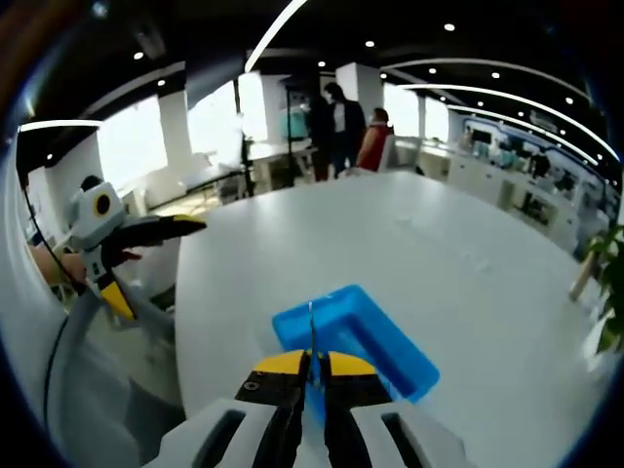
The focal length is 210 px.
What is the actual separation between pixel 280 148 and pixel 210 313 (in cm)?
250.4

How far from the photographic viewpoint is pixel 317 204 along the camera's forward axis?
0.67m

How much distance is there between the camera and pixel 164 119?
2.51 metres

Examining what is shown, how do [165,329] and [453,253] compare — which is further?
[453,253]

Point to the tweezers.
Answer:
[312, 331]

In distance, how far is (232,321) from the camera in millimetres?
293

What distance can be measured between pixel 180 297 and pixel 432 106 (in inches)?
251.51

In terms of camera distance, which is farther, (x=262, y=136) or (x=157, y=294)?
(x=262, y=136)

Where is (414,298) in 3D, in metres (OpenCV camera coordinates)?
(0.167, 0.082, 0.310)

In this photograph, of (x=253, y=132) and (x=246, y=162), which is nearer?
(x=246, y=162)

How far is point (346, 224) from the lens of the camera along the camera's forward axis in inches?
21.05

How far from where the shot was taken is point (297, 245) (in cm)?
46.6

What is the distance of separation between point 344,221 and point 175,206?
386.6 cm

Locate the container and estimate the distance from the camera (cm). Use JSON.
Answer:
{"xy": [356, 335], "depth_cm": 26.0}

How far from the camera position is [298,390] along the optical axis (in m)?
0.06

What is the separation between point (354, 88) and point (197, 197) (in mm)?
3501

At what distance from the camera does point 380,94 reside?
2868 millimetres

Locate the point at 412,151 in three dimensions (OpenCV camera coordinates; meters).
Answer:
(0.844, -0.843, 1.487)

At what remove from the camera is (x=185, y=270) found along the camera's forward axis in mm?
405
